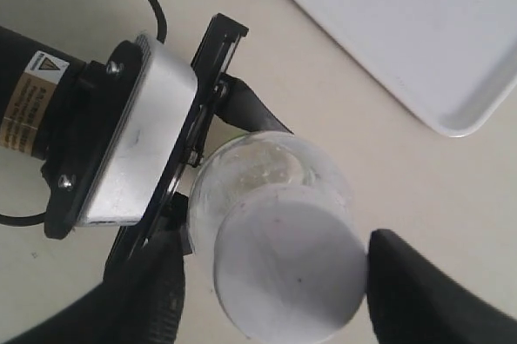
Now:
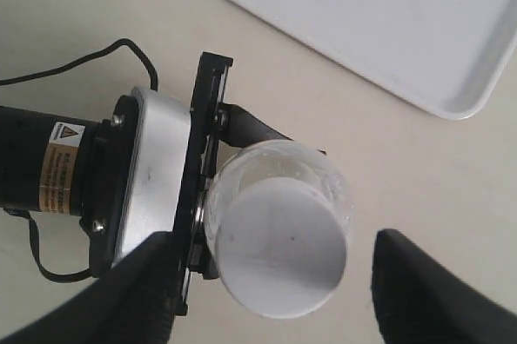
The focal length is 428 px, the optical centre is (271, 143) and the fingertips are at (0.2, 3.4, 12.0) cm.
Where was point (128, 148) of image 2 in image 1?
[120, 102]
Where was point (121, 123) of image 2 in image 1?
[118, 72]
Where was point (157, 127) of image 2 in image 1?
[158, 86]
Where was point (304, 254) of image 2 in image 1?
[315, 284]
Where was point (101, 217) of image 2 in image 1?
[71, 173]
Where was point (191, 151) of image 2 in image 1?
[187, 121]
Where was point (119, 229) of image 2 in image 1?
[90, 191]
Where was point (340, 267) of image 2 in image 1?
[356, 303]
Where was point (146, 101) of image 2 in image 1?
[153, 54]
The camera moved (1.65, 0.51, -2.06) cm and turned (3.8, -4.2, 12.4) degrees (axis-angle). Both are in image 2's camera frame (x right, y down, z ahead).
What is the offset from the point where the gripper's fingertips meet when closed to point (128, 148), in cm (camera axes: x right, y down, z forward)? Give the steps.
In image 1: (120, 102)
Lens distortion: small
Without the rotation = (120, 102) rotated by (-3.8, 4.2, -12.4) degrees = (152, 160)
Parallax in x = 152 − 128 = 24 px
Pixels from centre = 152 − 271 = -119 px
Depth = (focal length × move right − pixels from centre × move ahead) ÷ parallax = (428 × 1.65 − (-119) × (-2.06)) ÷ 24 = (706.2 − 245.14) ÷ 24 = 461.06 ÷ 24 = 19.2 cm
Right of the camera = (x − centre x) × depth ÷ focal length = (128 − 271) × 19.2 ÷ 428 = -6.4 cm
Down from the camera = (y − centre y) × depth ÷ focal length = (148 − 143) × 19.2 ÷ 428 = 0.2 cm
Offset = (right, down, depth) − fingertips = (-6.4, 0.2, 19.2) − (0.2, 3.4, 12.0) = (-6.6, -3.2, 7.2) cm
Between the fingers? no
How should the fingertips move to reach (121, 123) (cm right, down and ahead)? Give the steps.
In image 1: (118, 72)
Lens distortion: small
Without the rotation = (118, 72) rotated by (-3.8, 4.2, -12.4) degrees = (145, 132)
Parallax in x = 145 − 121 = 24 px
Pixels from centre = 145 − 271 = -126 px
Depth = (focal length × move right − pixels from centre × move ahead) ÷ parallax = (428 × 1.65 − (-126) × (-2.06)) ÷ 24 = (706.2 − 259.56) ÷ 24 = 446.64 ÷ 24 = 18.6 cm
Right of the camera = (x − centre x) × depth ÷ focal length = (121 − 271) × 18.6 ÷ 428 = -6.5 cm
Down from the camera = (y − centre y) × depth ÷ focal length = (123 − 143) × 18.6 ÷ 428 = -0.9 cm
Offset = (right, down, depth) − fingertips = (-6.5, -0.9, 18.6) − (0.2, 3.4, 12.0) = (-6.7, -4.3, 6.6) cm
Between the fingers? no
